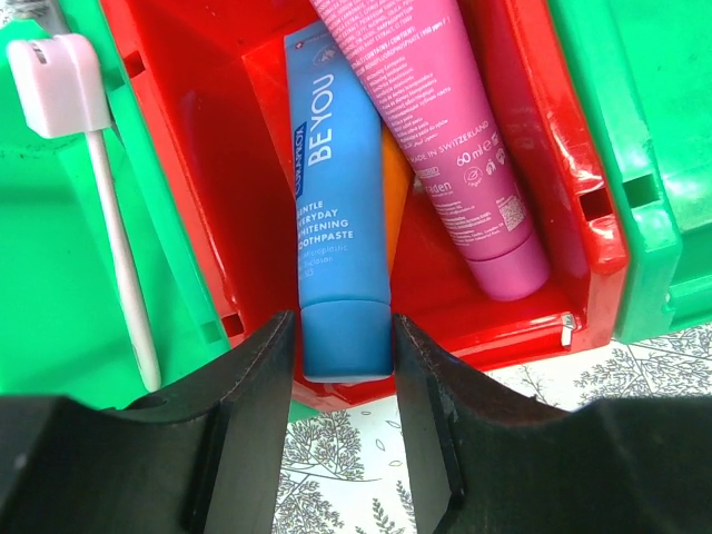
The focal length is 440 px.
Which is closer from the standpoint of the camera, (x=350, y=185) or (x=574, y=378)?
(x=350, y=185)

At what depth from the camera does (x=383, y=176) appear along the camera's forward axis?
0.168m

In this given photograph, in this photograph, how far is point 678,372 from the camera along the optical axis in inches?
7.25

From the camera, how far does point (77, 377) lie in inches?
8.33

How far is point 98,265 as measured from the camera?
241mm

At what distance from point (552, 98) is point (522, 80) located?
0.010 m

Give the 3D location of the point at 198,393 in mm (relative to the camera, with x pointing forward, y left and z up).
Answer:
(79, 27, -22)

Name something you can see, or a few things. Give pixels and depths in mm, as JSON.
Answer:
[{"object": "white toothbrush", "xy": [112, 223], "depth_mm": 176}, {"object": "green bin", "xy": [45, 279], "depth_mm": 210}, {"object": "pink tube", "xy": [445, 134], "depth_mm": 143}, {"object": "red bin", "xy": [545, 167], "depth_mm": 124}]

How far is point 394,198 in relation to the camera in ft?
0.560

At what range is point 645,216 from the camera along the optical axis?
0.108m

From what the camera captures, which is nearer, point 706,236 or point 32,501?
point 32,501

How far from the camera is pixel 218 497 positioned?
0.212 ft

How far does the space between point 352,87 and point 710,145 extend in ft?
0.461

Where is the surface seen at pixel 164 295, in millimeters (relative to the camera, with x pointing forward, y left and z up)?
(240, 101, -13)

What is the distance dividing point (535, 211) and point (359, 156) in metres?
0.065

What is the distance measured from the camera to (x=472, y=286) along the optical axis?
0.190 meters

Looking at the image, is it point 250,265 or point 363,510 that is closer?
point 250,265

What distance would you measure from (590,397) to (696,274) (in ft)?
0.253
